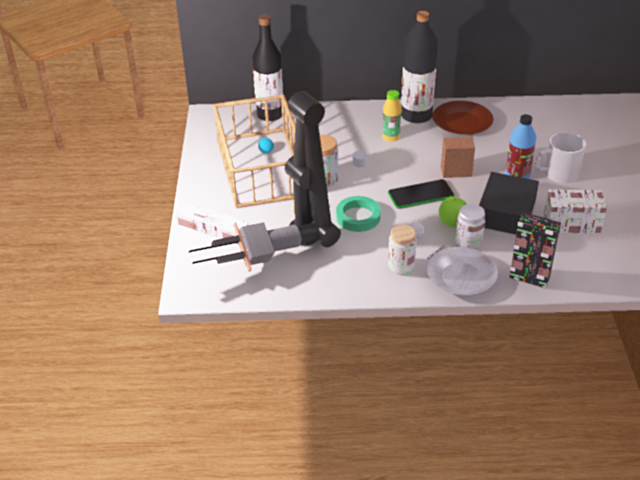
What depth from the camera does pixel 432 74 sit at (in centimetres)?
250.0

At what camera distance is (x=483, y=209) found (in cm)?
215.7

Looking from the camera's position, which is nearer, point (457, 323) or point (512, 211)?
point (512, 211)

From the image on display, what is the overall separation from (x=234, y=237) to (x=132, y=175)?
1.796 meters

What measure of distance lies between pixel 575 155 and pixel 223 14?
1013mm

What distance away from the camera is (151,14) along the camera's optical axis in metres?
4.802

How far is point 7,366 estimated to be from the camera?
9.939ft

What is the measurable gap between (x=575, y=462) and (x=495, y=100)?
1.074 m

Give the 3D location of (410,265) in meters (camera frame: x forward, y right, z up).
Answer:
(2.118, 0.205, -0.058)

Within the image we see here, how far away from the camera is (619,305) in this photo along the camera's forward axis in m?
2.068

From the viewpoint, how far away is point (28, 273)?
3.358 meters

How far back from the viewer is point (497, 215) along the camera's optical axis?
221.3 cm

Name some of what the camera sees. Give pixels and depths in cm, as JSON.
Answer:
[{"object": "bottle", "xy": [521, 148], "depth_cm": 231.8}]

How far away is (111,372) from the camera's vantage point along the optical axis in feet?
9.854

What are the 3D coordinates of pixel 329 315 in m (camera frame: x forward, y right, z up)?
(2.067, 0.021, -0.167)

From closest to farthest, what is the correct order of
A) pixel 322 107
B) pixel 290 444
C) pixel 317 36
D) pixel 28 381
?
pixel 322 107, pixel 317 36, pixel 290 444, pixel 28 381

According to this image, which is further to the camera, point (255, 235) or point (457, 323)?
point (457, 323)

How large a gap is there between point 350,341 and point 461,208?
3.411 feet
